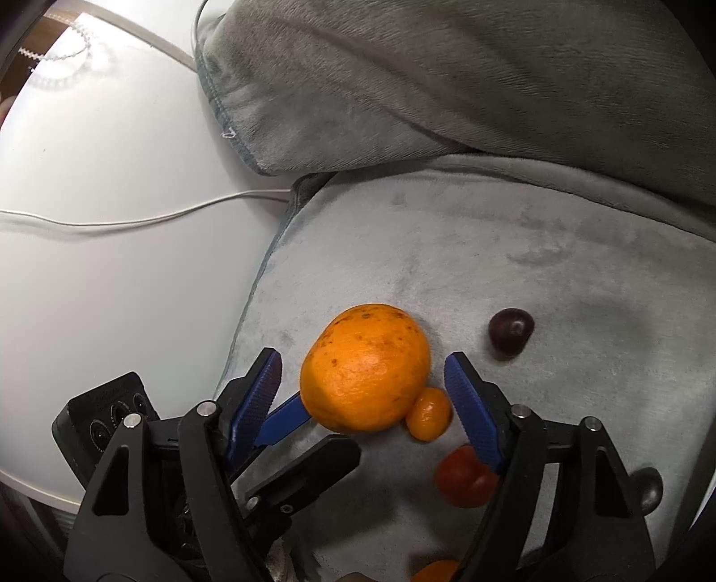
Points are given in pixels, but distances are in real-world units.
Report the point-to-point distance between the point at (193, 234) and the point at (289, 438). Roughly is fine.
21 cm
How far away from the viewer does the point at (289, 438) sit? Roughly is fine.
19 cm
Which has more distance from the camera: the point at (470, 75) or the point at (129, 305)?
the point at (129, 305)
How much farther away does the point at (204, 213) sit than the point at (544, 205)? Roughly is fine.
11 cm
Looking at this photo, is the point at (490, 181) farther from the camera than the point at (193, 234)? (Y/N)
N
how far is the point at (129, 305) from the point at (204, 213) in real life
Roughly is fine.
13 cm
